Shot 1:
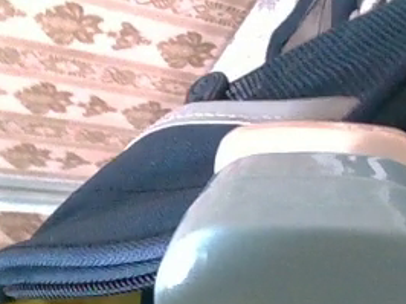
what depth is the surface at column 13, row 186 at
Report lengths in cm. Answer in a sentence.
The picture puts the surface at column 13, row 186 at a depth of 94.6 cm.
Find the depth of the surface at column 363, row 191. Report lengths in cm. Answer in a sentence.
Seen from the camera, the surface at column 363, row 191 lies at a depth of 6.7 cm.
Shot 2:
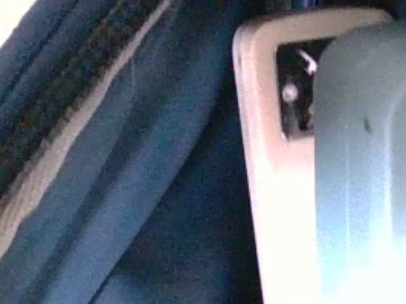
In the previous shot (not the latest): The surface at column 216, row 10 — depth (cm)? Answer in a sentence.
The camera depth at the surface at column 216, row 10 is 68.6 cm.
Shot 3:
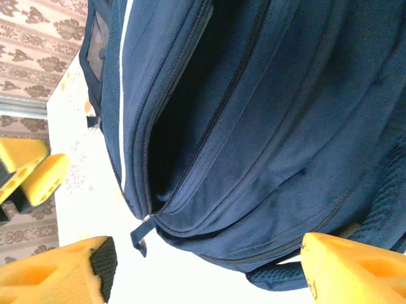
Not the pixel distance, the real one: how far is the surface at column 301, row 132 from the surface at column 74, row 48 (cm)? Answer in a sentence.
The segment joining the surface at column 301, row 132 and the surface at column 74, row 48 has a length of 67.8 cm.
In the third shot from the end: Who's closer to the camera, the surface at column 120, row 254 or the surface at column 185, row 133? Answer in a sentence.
Measured from the camera, the closer of the surface at column 120, row 254 and the surface at column 185, row 133 is the surface at column 120, row 254.
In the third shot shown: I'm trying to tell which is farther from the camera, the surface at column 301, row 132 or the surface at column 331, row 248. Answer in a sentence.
Comparing the surface at column 331, row 248 and the surface at column 301, row 132, the more distant object is the surface at column 301, row 132.
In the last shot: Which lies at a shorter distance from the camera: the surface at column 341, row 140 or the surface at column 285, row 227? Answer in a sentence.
Of the surface at column 341, row 140 and the surface at column 285, row 227, the camera is closer to the surface at column 341, row 140.
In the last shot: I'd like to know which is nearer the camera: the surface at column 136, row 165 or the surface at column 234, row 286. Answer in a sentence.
Looking at the surface at column 136, row 165 and the surface at column 234, row 286, what sits nearer the lens is the surface at column 136, row 165.
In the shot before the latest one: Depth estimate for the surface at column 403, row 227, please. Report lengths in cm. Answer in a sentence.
From the lens, the surface at column 403, row 227 is about 10.3 cm away.
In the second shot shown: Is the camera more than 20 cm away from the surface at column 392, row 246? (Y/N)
N
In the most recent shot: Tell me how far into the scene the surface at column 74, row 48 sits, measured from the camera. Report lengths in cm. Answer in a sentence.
Measured from the camera, the surface at column 74, row 48 is 62.9 cm away.
